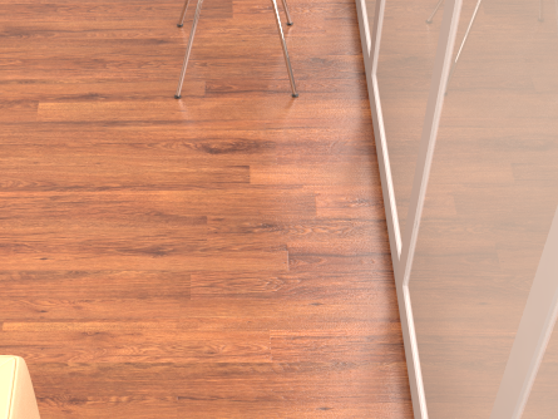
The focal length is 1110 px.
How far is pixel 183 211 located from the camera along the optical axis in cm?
379

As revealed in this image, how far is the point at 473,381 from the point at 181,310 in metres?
1.23

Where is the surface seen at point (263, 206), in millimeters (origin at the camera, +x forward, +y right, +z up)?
(3822, -54, 9)

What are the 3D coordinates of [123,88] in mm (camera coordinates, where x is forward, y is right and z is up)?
(4249, -598, 463)

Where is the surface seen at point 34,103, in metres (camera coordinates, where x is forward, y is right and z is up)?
(4.17, -0.93, 0.40)

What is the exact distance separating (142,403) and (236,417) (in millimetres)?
282

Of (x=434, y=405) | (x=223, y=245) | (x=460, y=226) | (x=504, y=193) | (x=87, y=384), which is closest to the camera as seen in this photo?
(x=504, y=193)

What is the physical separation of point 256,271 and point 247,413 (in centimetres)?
56

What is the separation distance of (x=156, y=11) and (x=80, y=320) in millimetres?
1647

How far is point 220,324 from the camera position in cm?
345

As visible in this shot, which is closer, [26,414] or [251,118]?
[26,414]

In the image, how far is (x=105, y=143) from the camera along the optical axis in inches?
158

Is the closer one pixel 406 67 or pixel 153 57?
pixel 406 67

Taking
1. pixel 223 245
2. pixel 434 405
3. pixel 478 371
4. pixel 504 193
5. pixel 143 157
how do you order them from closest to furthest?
1. pixel 504 193
2. pixel 478 371
3. pixel 434 405
4. pixel 223 245
5. pixel 143 157

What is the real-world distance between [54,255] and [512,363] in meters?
1.90

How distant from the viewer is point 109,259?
11.9ft

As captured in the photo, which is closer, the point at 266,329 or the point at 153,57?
the point at 266,329

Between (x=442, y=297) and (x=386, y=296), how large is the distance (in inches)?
27.6

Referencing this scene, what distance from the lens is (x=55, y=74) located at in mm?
4295

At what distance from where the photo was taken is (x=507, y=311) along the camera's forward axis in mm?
2222

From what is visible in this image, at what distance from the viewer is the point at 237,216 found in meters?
3.78

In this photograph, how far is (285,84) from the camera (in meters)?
4.29

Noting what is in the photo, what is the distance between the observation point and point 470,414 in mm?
2524
